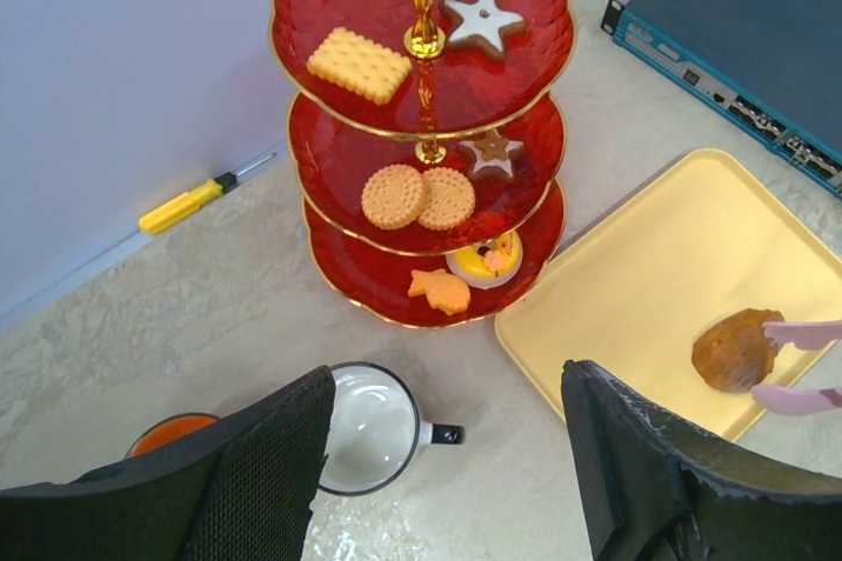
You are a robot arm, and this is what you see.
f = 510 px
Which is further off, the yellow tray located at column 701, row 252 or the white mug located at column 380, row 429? The yellow tray, by depth.
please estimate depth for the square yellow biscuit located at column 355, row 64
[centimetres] Roughly 26.0 centimetres from the viewpoint.
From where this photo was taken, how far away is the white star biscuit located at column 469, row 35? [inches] Maybe 10.8 inches.
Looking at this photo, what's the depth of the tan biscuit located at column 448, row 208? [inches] I'd say 13.9 inches.
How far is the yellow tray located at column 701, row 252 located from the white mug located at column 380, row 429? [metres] I get 0.341 metres.
